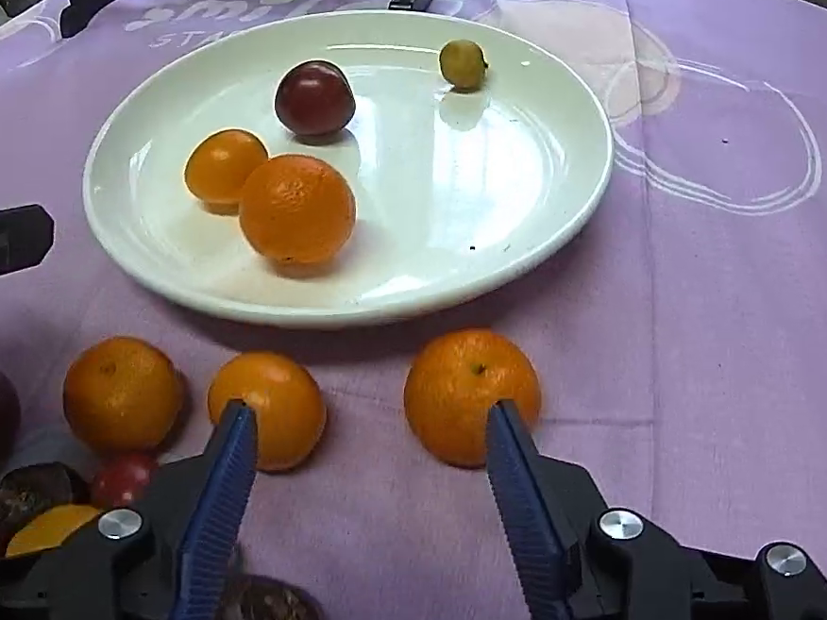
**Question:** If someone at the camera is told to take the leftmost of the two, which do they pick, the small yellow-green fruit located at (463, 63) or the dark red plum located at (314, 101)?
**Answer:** The dark red plum

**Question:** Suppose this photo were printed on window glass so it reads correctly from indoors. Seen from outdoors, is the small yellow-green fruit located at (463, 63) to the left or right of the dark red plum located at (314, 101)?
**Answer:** Left

